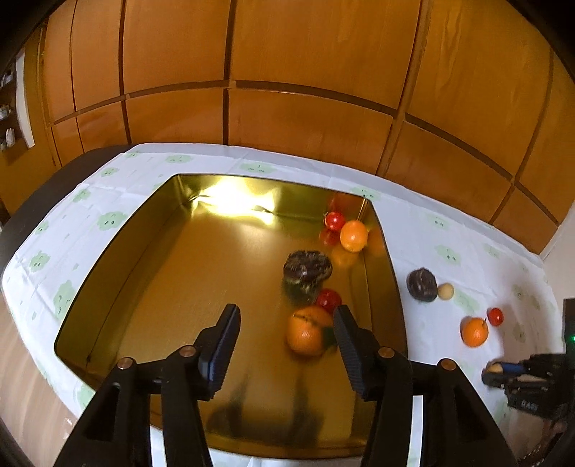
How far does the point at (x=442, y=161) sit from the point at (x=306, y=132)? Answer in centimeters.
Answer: 32.6
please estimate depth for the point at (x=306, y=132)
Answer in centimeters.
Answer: 43.8
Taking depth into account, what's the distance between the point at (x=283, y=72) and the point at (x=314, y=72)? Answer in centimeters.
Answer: 6.6
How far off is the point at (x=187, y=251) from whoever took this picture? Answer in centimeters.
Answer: 24.5
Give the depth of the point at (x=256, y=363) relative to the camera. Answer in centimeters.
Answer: 17.1
